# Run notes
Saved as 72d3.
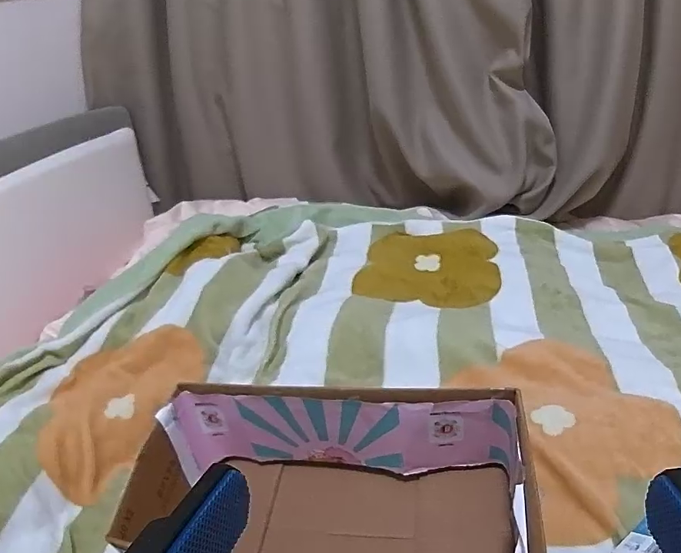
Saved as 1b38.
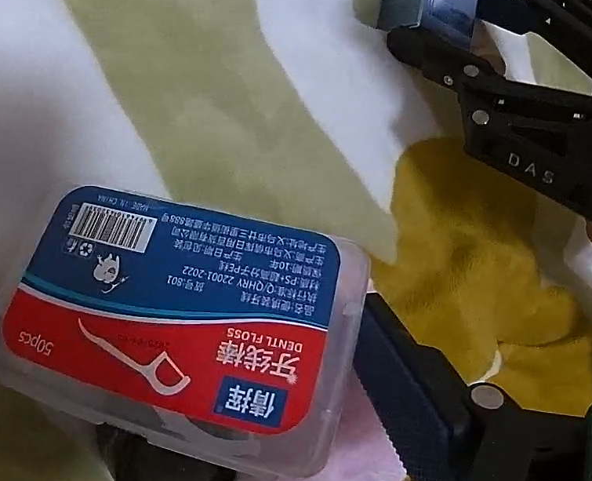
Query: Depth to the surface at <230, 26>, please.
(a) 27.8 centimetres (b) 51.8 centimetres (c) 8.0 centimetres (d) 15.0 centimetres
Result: d
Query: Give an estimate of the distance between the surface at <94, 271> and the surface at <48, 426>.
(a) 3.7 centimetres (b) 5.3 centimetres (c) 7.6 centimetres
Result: b
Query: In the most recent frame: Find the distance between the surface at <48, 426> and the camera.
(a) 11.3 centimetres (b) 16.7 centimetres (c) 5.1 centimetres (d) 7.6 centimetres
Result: a
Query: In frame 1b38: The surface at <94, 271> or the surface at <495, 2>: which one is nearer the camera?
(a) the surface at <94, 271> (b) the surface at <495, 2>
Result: a
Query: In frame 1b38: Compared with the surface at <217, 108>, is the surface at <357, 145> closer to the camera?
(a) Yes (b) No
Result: b
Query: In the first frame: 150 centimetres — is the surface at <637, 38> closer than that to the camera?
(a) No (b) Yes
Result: b
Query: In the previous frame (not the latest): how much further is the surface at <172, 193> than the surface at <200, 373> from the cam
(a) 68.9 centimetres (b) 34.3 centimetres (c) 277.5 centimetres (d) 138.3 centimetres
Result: a
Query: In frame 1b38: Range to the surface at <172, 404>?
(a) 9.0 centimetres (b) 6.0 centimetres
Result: a
